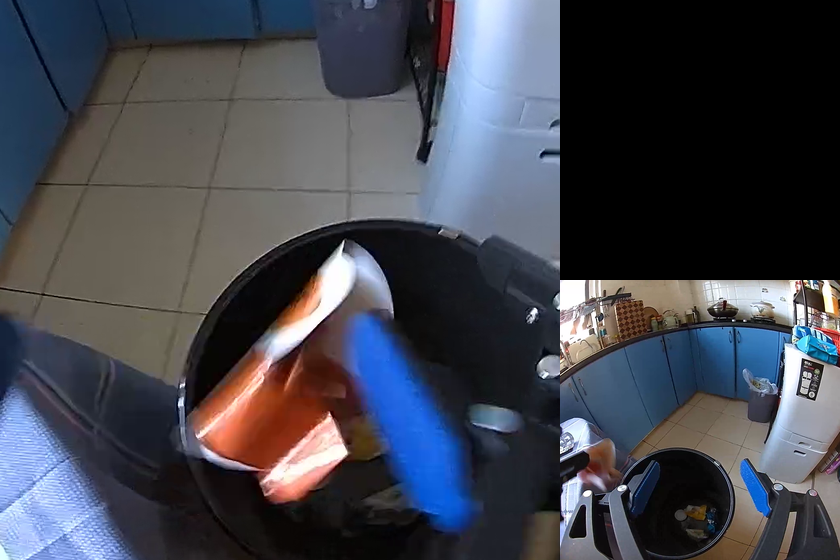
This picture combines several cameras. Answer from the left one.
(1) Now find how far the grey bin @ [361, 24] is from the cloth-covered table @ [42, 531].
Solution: about 107.3 cm
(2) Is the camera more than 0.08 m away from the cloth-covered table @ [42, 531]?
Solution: yep
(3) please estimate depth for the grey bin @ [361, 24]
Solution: about 97.2 cm
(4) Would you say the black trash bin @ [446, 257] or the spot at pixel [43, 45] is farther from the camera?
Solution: the spot at pixel [43, 45]
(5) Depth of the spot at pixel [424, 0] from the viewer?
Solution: about 100.5 cm
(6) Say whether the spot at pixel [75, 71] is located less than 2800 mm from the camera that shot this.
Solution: yep
